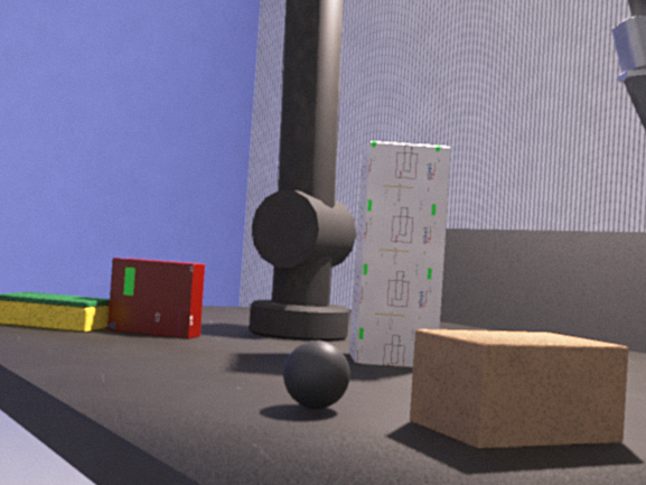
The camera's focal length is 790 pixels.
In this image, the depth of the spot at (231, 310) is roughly 114.4 cm.
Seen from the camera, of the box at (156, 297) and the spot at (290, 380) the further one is the box at (156, 297).
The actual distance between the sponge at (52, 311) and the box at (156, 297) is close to 10.1 cm.
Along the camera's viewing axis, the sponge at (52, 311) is 75.3 cm out.
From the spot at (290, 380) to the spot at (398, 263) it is 24.8 cm.
